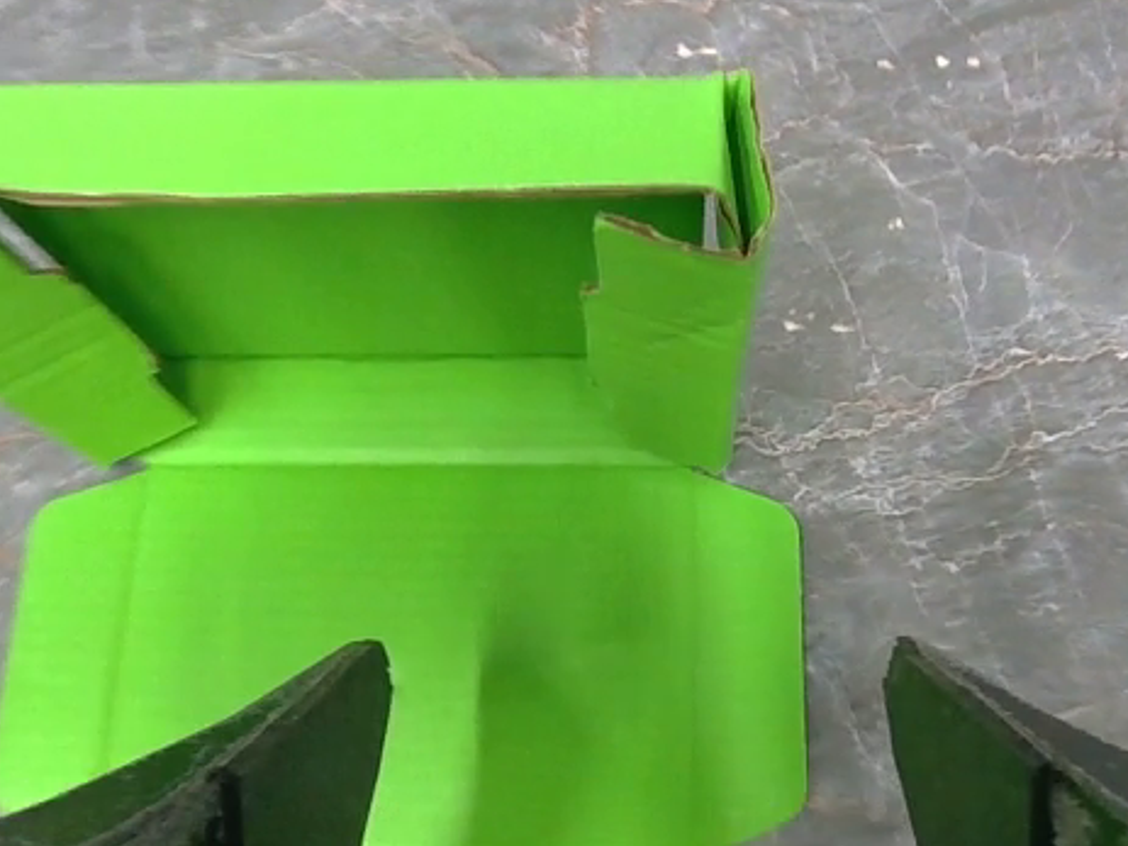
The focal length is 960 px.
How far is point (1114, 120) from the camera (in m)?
0.217
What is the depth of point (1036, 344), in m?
0.204
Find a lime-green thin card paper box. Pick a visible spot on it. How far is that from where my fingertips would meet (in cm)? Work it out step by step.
Where the fingertips would meet: at (634, 667), depth ≈ 14.9 cm
Lime-green thin card paper box: at (405, 335), depth ≈ 19.2 cm
Ahead = object depth − fingertip depth = 19.2 − 14.9 = 4.3 cm
Right of the fingertips ≈ -4.7 cm
Down from the fingertips ≈ -6.2 cm
Straight-line distance = √(ahead² + right² + down²) = √(4.3² + (-4.7)² + (-6.2)²) = 8.9 cm
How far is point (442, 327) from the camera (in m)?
0.189
